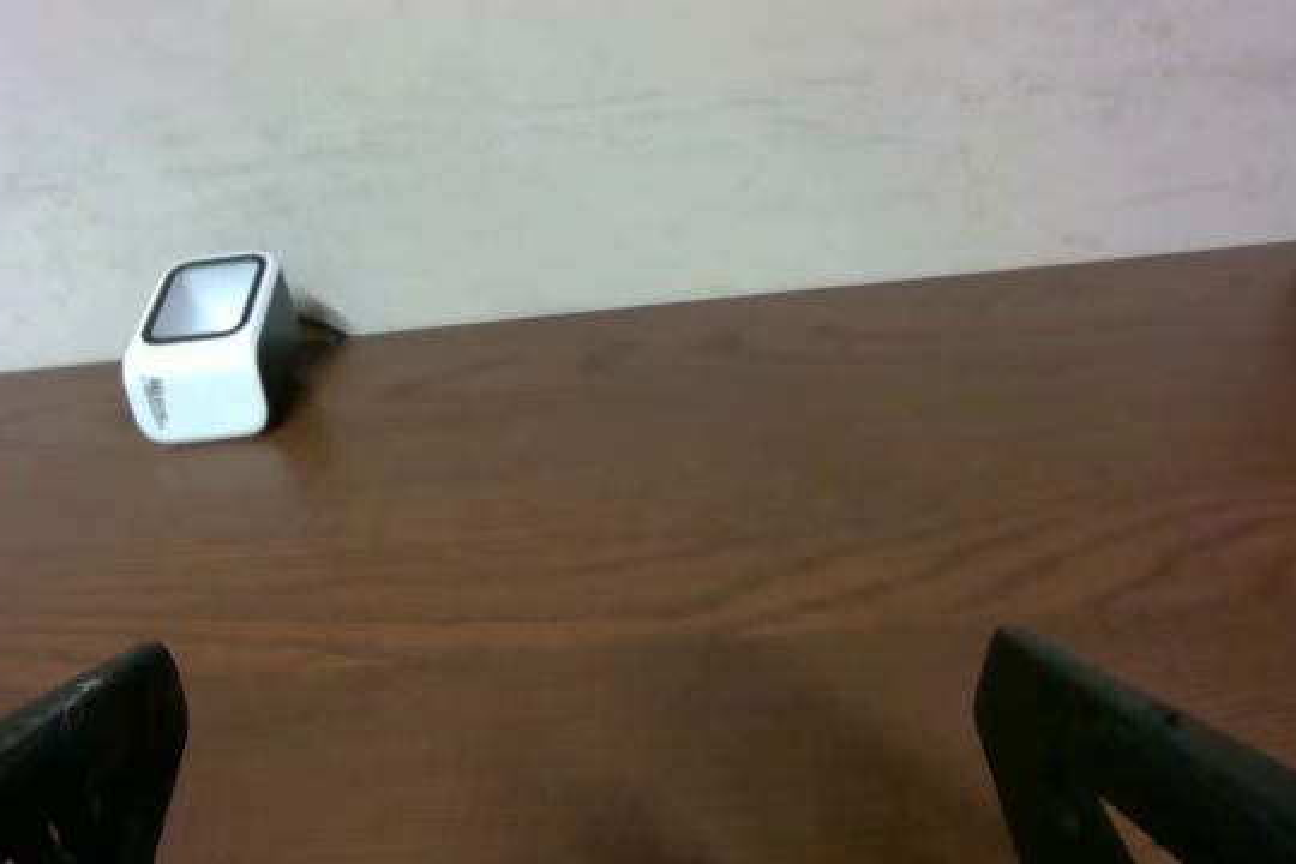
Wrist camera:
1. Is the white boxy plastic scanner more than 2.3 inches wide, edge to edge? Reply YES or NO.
YES.
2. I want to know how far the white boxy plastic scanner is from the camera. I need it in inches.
Estimated at 18 inches.
